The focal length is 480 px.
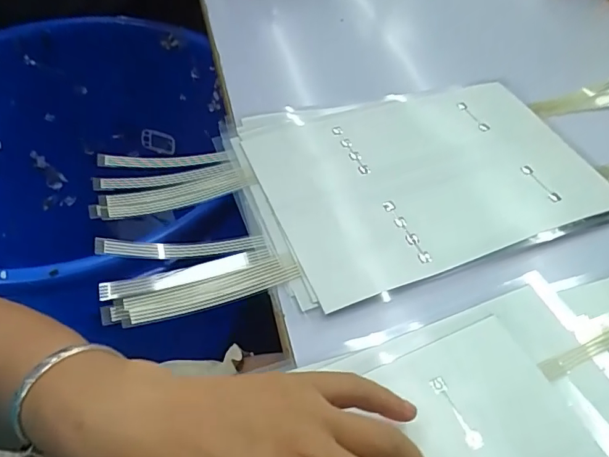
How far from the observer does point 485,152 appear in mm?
390

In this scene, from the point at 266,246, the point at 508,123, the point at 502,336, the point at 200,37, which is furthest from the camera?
the point at 200,37

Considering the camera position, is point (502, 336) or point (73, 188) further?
point (73, 188)

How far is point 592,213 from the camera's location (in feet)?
1.138

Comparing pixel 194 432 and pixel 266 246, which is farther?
pixel 266 246

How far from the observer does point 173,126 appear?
35.16 inches

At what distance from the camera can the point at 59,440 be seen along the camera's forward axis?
0.206m

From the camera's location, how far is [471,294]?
1.004 feet

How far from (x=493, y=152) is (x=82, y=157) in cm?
79.9

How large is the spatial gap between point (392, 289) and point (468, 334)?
0.053 metres

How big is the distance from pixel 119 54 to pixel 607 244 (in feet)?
2.544

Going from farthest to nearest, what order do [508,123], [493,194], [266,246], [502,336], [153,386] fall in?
[508,123] > [493,194] > [266,246] > [502,336] > [153,386]

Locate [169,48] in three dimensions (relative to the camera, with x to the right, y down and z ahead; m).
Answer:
(-0.226, -0.303, 0.809)

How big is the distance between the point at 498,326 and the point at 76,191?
89.3cm

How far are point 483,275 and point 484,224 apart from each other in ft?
0.135

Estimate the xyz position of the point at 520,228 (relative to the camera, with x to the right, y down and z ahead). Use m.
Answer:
(0.153, 0.000, 0.335)

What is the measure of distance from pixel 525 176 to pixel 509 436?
0.204m

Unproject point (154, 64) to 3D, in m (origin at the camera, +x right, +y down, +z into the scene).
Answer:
(-0.253, -0.277, 0.813)

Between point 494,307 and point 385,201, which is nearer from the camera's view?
point 494,307

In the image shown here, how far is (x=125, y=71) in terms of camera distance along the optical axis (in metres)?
0.839

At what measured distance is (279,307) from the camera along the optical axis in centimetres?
29.7

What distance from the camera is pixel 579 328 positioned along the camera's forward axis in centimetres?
29.4

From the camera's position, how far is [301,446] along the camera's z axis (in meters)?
0.191
